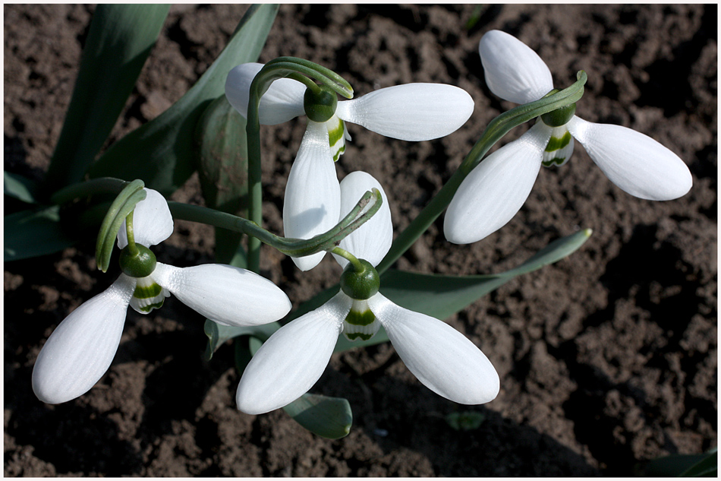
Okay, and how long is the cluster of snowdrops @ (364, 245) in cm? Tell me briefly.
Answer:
The longest side of the cluster of snowdrops @ (364, 245) is approximately 10.8 cm.
